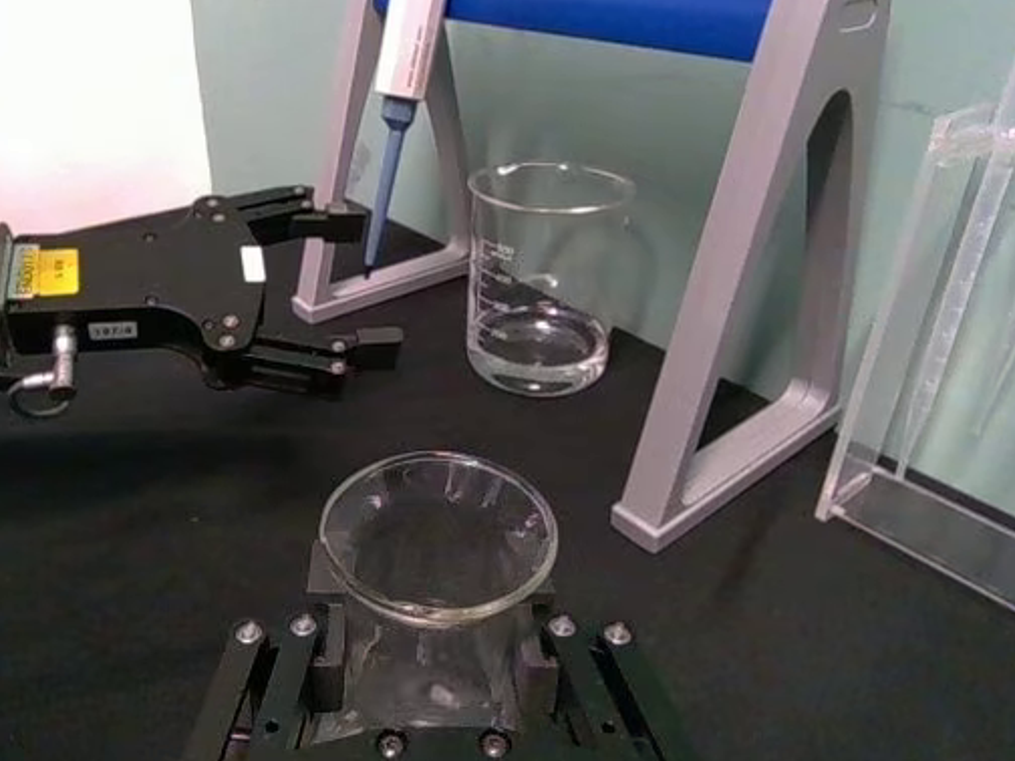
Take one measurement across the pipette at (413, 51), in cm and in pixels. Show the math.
Physical size ≈ 2.9 cm
Opposite edges: (381, 47), (433, 55)
Size in the image = √((433 - 381)² + (55 - 47)²) = 53 px
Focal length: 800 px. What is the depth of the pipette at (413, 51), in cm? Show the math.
Depth = focal length · physical size / size in the image = 800 · 2.9 / 53 = 43.8 cm
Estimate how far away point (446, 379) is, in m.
0.487
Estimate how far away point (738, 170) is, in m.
0.309
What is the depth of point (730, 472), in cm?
38.1
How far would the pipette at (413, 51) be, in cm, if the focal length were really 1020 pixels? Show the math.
Depth = focal length · physical size / size in the image = 1020 · 2.9 / 53 = 55.8 cm
